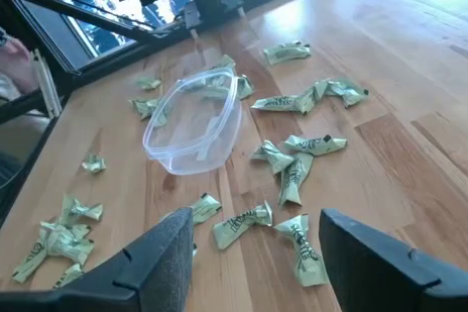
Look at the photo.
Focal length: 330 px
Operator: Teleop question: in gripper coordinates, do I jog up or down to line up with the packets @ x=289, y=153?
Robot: Down
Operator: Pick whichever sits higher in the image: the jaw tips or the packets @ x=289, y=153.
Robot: The packets @ x=289, y=153
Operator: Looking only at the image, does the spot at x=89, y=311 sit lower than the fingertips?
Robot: Yes
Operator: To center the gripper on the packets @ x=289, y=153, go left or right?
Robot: Right
